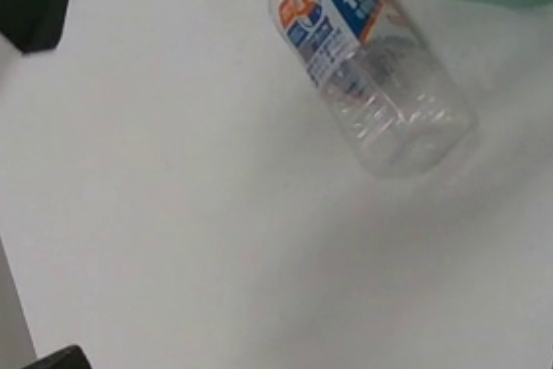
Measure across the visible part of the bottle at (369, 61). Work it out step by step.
True size: about 7.3 cm
Edge pixels: (321, 95), (413, 31)
Size in pixels = sqrt((413 - 321)^2 + (95 - 31)^2) = 112 px
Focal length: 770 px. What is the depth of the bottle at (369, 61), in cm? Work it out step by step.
Distance from the camera = focal length * true size / size in pixels = 770 * 7.3 / 112 = 50.2 cm
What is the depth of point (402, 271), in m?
0.555
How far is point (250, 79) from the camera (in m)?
0.636
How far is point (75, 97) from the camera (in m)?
0.824
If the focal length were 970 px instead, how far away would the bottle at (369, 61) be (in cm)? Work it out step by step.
Distance from the camera = focal length * true size / size in pixels = 970 * 7.3 / 112 = 63.2 cm
